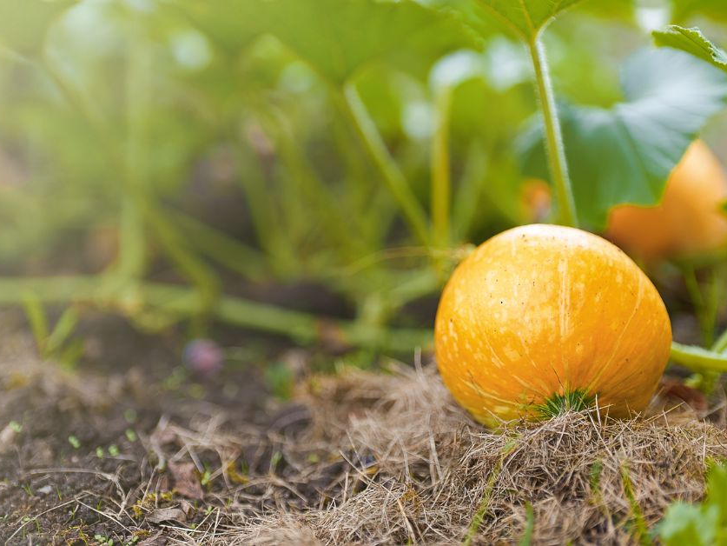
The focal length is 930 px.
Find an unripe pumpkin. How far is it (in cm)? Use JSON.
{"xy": [551, 327], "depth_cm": 63.0}
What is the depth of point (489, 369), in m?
0.652
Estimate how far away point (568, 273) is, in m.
0.642
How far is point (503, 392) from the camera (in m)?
0.656
